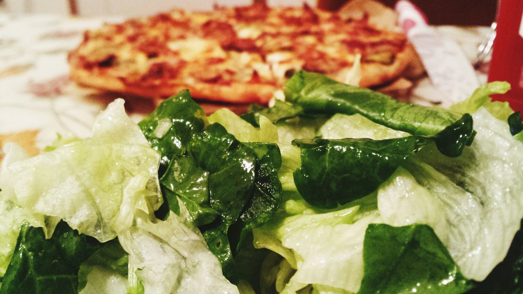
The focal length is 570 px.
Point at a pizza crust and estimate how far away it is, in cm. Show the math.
Location: (238, 63)
Endpoints: (70, 63), (413, 50)
Size in pixels = √((413 - 70)² + (63 - 50)²) = 343 px
Real size ≈ 27.6 cm
Distance from the camera = focal length × real size / size in pixels = 570 × 27.6 / 343 = 45.9 cm
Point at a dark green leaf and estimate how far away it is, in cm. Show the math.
Location: (373, 108)
Endpoints: (285, 85), (470, 133)
Size in pixels = √((470 - 285)² + (133 - 85)²) = 191 px
Real size ≈ 8.2 cm
Distance from the camera = focal length × real size / size in pixels = 570 × 8.2 / 191 = 24.5 cm
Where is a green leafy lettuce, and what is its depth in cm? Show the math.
Location: (408, 261)
Endpoints: (364, 250), (470, 283)
Size in pixels = √((470 - 364)² + (283 - 250)²) = 111 px
Real size ≈ 3.8 cm
Distance from the camera = focal length × real size / size in pixels = 570 × 3.8 / 111 = 19.5 cm
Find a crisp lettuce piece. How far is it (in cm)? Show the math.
Location: (92, 178)
Endpoints: (16, 201), (158, 157)
Size in pixels = √((158 - 16)² + (201 - 157)²) = 149 px
Real size ≈ 5.6 cm
Distance from the camera = focal length × real size / size in pixels = 570 × 5.6 / 149 = 21.4 cm
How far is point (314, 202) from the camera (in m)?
0.211
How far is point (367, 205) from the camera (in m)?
0.211
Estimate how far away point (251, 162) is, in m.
0.213
